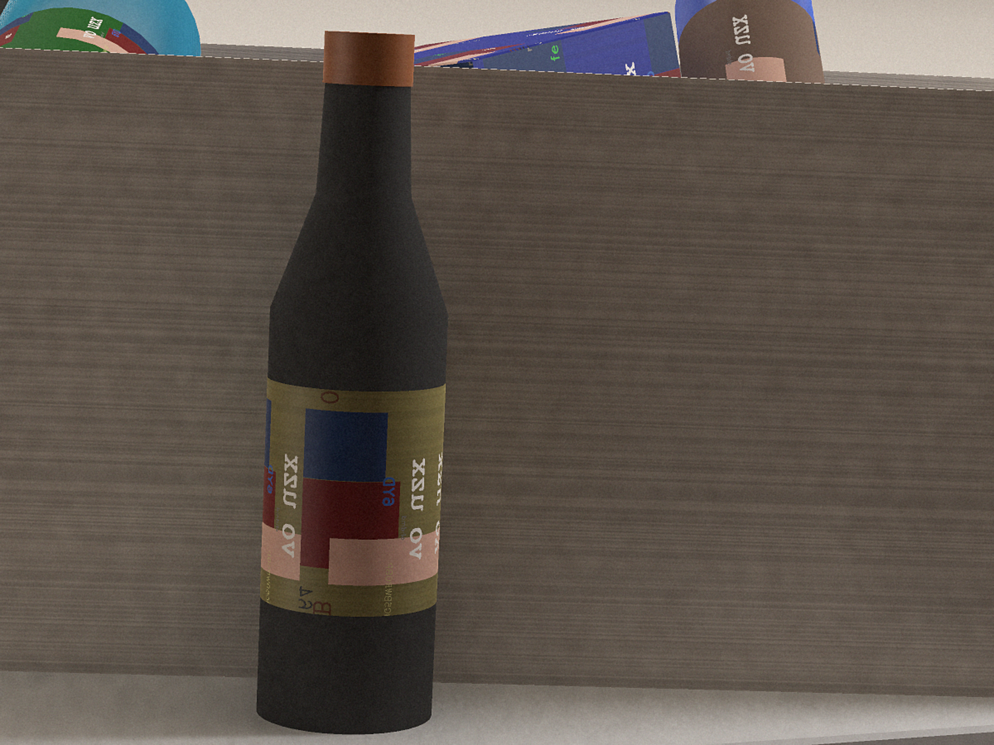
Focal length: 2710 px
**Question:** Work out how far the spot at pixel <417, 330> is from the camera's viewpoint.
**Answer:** 35.0 inches

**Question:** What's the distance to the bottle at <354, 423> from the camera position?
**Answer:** 34.8 inches

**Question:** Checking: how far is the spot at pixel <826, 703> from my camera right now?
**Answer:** 38.2 inches

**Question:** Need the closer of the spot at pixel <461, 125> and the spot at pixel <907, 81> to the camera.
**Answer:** The spot at pixel <461, 125>

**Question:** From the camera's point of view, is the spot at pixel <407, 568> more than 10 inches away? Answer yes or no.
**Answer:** Yes

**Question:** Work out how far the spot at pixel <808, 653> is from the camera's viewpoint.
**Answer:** 38.7 inches

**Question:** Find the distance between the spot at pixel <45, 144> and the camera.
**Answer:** 37.0 inches

